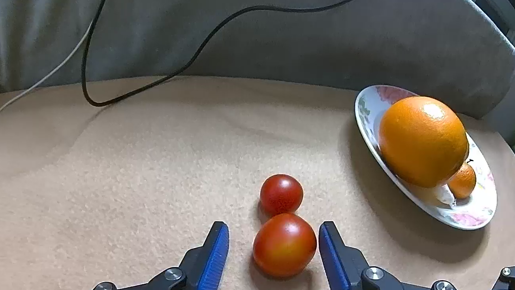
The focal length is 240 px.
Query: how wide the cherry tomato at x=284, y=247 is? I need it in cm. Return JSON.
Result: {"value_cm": 3.3}
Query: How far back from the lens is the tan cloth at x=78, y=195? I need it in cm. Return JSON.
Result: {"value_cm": 11.7}
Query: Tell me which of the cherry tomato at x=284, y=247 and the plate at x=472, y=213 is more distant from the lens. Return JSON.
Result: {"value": "plate"}
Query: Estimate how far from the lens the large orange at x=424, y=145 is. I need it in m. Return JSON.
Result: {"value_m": 0.127}
